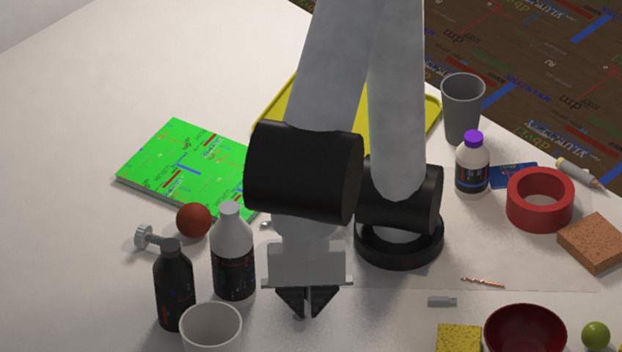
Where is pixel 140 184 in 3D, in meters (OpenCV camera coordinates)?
(-0.273, 0.014, 2.864)

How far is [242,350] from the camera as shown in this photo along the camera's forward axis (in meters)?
2.615

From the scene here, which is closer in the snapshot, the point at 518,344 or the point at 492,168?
the point at 518,344

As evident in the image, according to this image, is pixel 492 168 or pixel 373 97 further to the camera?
pixel 492 168

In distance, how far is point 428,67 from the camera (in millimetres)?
4456

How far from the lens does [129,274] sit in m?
2.736

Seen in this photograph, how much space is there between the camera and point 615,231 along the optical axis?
9.008ft

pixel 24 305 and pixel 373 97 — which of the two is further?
pixel 24 305

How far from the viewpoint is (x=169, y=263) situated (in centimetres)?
256.5

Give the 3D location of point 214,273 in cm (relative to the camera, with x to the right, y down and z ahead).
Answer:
(-14.3, 14.5, 264.9)

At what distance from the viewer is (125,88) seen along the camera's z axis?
3067mm

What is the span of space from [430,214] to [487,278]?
14.5cm

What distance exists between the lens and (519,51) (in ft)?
14.740

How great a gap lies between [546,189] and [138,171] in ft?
2.140

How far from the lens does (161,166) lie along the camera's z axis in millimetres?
2894

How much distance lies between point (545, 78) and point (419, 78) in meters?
1.983

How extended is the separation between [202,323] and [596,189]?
2.303 ft
